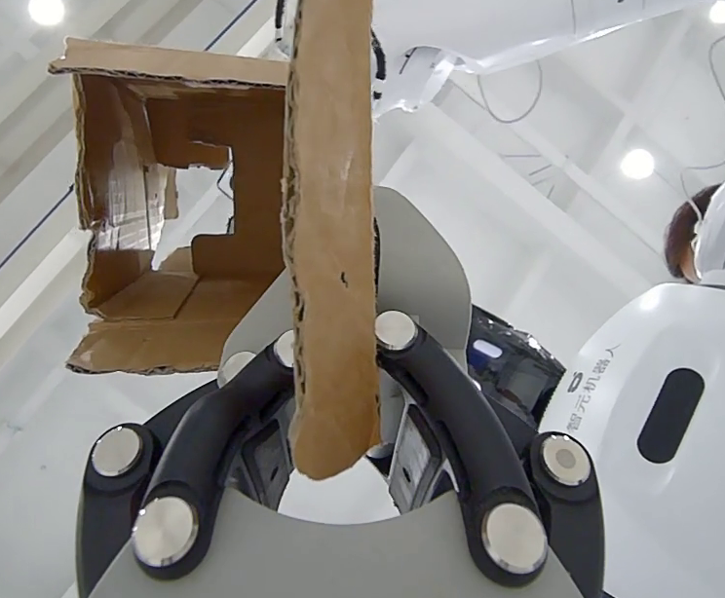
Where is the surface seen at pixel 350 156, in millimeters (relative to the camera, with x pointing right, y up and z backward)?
(-4, 25, -80)

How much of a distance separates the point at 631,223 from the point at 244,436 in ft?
16.251

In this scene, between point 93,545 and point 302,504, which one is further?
point 302,504

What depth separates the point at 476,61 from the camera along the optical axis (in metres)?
0.358

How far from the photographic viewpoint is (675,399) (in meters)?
0.330

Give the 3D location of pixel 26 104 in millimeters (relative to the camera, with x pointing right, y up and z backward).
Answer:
(-2232, 1245, -2827)

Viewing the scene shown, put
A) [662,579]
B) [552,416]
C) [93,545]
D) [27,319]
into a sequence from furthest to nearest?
[27,319]
[552,416]
[662,579]
[93,545]

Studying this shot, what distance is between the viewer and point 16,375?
11.833 feet

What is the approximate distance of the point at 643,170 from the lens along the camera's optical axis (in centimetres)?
423.6

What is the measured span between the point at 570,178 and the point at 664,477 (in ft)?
14.116

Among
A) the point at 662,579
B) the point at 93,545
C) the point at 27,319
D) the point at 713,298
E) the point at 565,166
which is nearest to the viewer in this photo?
the point at 93,545

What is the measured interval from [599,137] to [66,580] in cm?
580.5

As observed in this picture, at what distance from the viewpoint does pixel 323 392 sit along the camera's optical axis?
0.271 feet

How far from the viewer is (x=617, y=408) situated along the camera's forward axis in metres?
0.349

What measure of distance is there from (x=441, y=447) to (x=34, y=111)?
150.10 inches

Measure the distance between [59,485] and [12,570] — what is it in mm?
812

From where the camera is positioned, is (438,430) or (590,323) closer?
(438,430)

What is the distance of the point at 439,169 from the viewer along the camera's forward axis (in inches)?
153.25

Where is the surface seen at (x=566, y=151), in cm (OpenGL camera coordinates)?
(181.0, 131.0, -408.2)

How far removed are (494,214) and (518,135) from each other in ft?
2.446

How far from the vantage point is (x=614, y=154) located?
4.150 m

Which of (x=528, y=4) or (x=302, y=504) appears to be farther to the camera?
(x=302, y=504)

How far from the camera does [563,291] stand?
4.301 m
